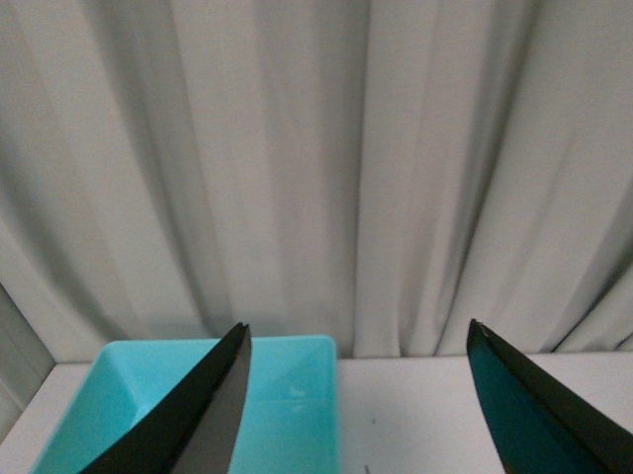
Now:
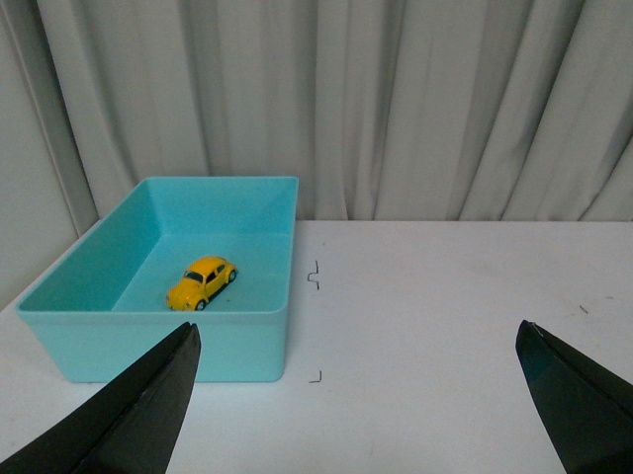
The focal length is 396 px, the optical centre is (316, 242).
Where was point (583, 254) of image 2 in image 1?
out of view
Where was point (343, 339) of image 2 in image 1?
out of view
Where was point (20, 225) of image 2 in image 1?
out of view
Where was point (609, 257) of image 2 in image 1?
out of view
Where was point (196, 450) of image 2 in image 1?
out of view
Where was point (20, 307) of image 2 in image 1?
out of view
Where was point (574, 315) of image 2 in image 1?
out of view
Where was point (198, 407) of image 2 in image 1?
out of view
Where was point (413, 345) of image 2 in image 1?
out of view
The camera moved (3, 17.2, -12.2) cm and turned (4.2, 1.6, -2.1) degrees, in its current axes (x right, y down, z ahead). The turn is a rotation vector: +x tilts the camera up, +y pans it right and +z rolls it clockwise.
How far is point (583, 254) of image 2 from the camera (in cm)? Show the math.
Match in image 1: out of view, so can't triangulate
Depth: about 64.0 cm
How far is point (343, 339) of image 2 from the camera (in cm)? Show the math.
Match in image 1: out of view, so can't triangulate
Depth: about 45.3 cm
